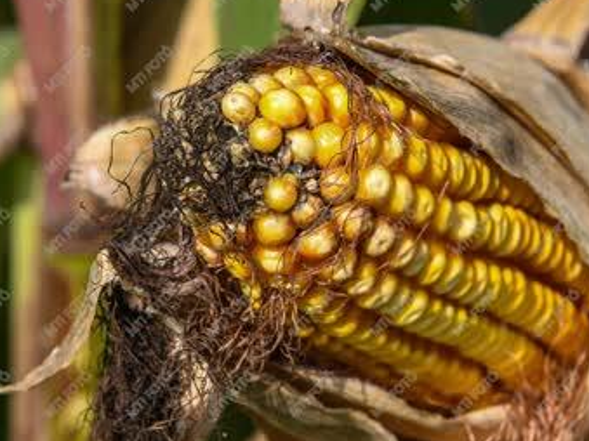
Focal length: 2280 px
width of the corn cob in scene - 4.4 centimetres.
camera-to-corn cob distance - 39.5 centimetres.
